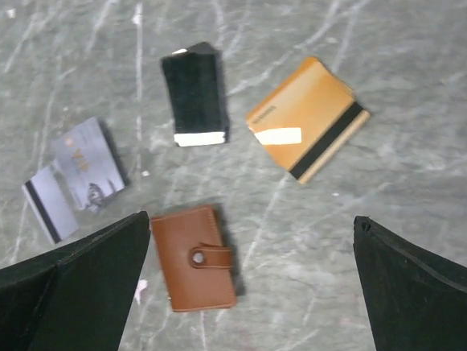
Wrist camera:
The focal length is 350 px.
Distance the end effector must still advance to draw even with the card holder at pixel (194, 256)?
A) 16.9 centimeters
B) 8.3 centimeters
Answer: B)
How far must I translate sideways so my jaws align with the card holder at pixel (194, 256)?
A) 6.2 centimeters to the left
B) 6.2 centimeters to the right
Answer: A)
